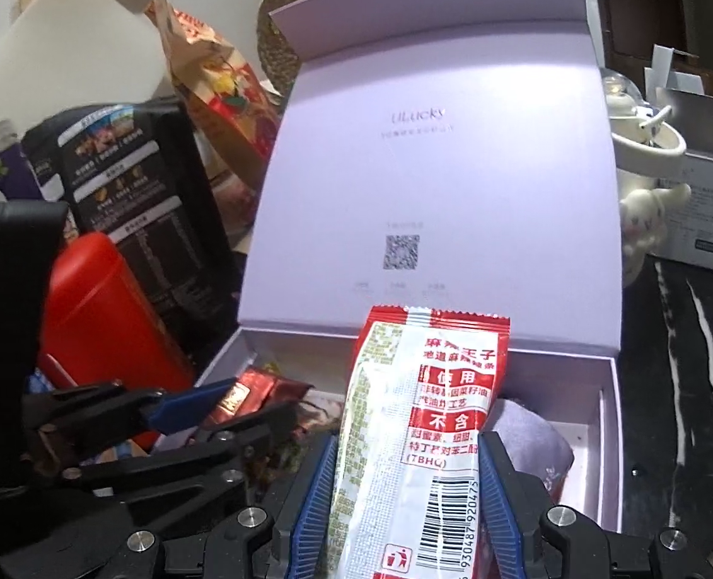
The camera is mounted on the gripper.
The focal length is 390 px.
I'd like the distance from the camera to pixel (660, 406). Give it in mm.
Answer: 168 mm.
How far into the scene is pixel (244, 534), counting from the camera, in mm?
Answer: 67 mm.
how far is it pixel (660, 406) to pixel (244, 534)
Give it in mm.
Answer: 227 mm.
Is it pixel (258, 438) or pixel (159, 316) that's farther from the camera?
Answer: Pixel (159, 316).
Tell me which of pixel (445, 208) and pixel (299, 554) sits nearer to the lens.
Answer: Pixel (299, 554).
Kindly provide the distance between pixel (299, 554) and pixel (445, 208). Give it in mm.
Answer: 172 mm.
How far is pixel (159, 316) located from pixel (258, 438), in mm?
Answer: 180 mm.
